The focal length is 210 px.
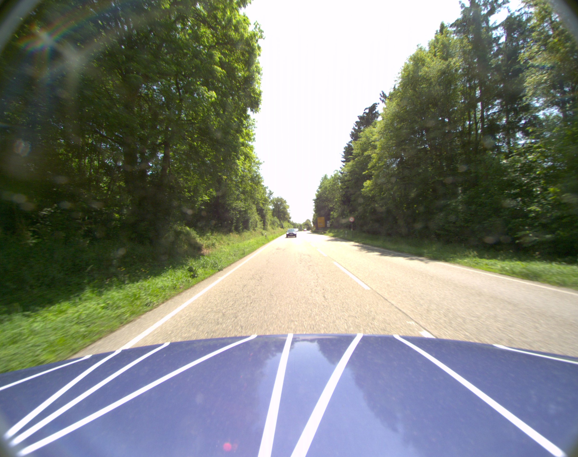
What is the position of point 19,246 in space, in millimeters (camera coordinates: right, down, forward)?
(-7395, 487, 5701)

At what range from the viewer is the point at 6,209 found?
588cm

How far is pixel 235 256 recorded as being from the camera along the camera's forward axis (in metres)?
12.1

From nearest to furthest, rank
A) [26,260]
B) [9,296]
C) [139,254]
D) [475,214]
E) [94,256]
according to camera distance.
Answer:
[9,296] → [26,260] → [94,256] → [139,254] → [475,214]

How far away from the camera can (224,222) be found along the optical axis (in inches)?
913

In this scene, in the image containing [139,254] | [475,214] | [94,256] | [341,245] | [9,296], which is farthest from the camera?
[341,245]

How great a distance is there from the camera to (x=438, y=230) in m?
15.4

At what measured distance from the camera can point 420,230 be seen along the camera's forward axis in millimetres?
17295

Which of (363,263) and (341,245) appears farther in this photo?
(341,245)

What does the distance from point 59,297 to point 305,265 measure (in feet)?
25.0

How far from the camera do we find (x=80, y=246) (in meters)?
7.33

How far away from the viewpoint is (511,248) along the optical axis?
10.2 meters

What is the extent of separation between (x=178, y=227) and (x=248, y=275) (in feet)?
34.0

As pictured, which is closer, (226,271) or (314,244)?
(226,271)

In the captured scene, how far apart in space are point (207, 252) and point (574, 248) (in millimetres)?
17297

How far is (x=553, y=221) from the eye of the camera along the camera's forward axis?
746cm

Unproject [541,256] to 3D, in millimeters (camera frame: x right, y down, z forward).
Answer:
(11397, 1258, 9181)

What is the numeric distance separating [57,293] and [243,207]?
71.0ft

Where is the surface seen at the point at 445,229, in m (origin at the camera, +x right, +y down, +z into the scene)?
(10.25, 0.04, 13.39)

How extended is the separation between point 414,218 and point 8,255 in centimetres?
2407

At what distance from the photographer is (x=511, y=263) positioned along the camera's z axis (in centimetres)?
831

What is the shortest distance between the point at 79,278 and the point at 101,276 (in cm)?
65

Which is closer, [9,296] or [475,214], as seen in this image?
[9,296]
